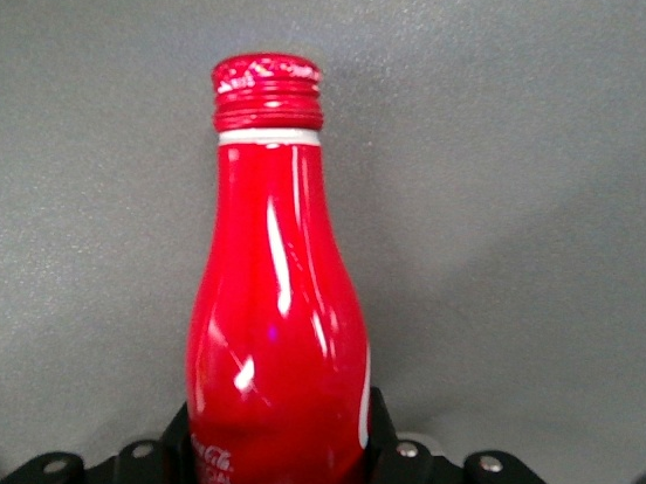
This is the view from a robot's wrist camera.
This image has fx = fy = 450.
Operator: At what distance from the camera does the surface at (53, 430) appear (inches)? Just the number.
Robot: 6.0
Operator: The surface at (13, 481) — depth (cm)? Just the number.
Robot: 9.4
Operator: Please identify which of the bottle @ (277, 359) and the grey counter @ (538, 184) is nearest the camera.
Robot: bottle
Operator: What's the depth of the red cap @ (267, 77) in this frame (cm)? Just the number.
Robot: 10.2
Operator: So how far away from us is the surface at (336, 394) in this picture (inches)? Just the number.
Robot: 4.0
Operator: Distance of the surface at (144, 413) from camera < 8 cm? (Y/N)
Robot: N
